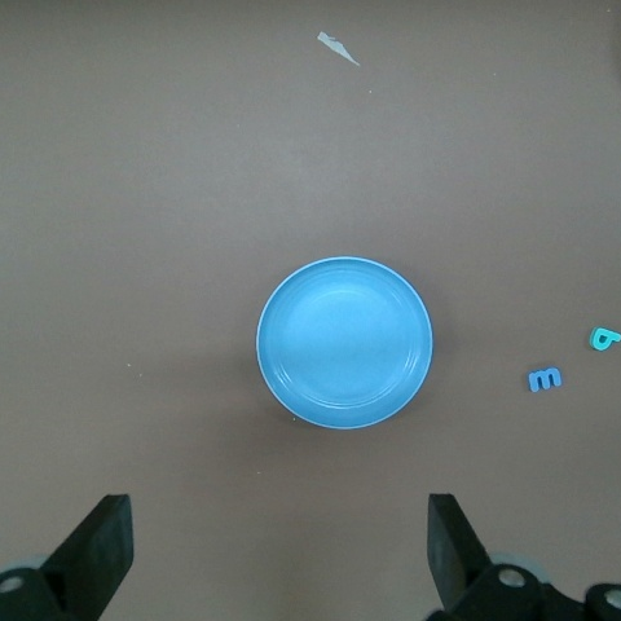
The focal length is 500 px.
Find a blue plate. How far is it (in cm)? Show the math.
Position in the image: (344, 333)
Edge pixels: (258, 343), (431, 343)
Span in pixels = 431 - 258 = 173 px
Real span ≈ 19.5 cm
Depth = focal length · real span / span in pixels = 500 · 19.5 / 173 = 56.4 cm
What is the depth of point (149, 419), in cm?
60.2
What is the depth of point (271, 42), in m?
0.54
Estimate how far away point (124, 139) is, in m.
0.56
